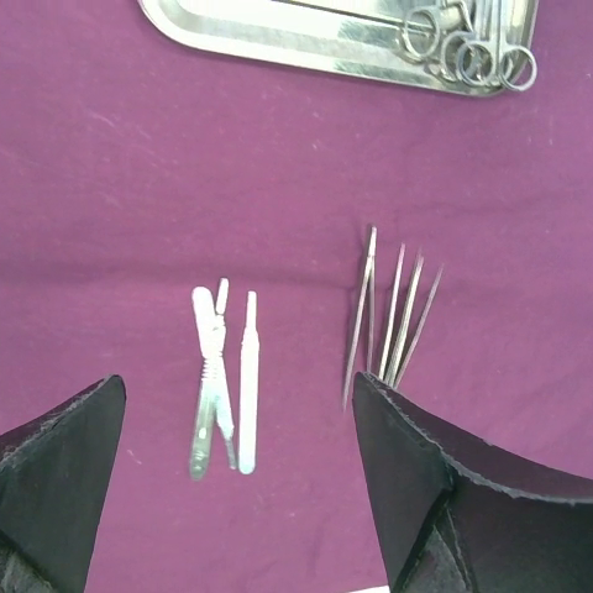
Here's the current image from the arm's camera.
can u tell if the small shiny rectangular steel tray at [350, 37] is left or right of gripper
Right.

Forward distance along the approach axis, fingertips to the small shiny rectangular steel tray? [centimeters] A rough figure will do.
~23 cm.

